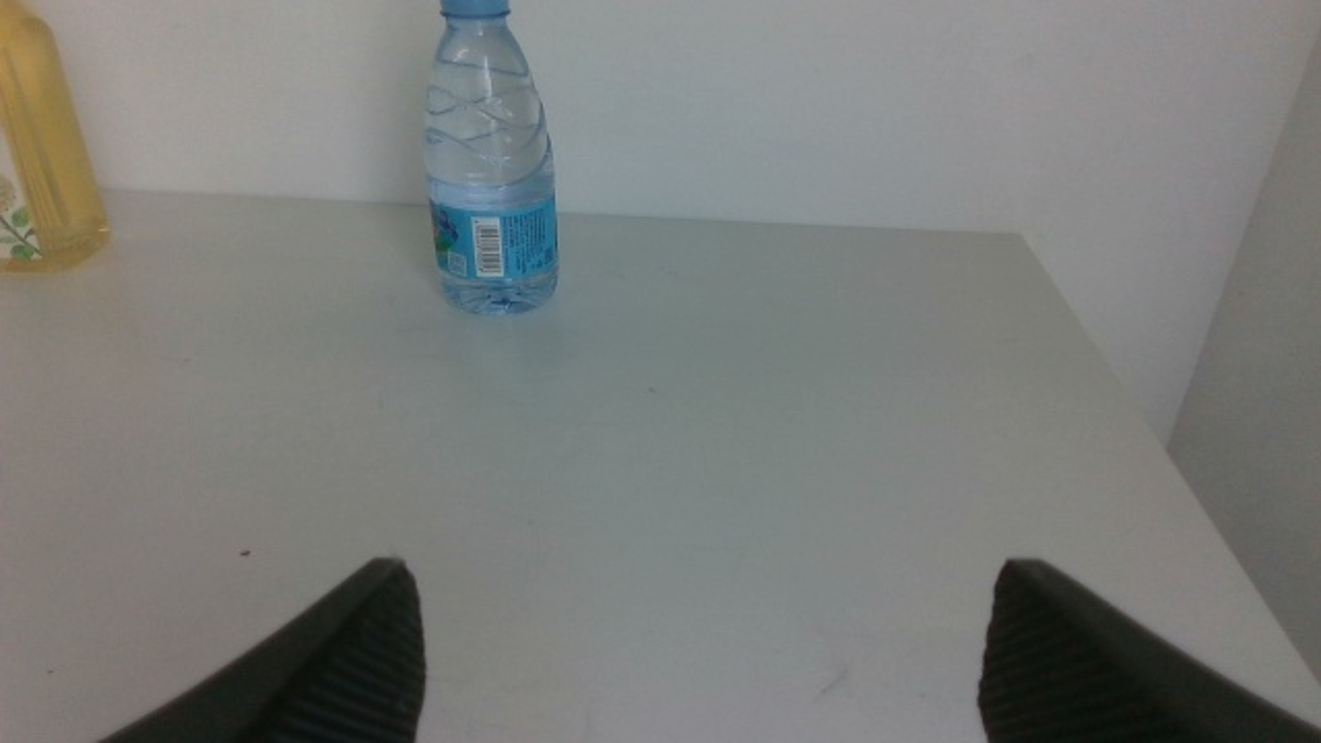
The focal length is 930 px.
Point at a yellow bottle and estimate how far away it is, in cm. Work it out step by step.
Pixel: (42, 153)
Endpoints: (55, 46), (55, 271)
Apparent span = 271 - 46 = 225 px
True span: about 13.0 cm
Depth = focal length * true span / apparent span = 930 * 13.0 / 225 = 53.7 cm
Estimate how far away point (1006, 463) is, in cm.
41.3
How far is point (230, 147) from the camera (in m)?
0.63
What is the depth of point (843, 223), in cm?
64.5
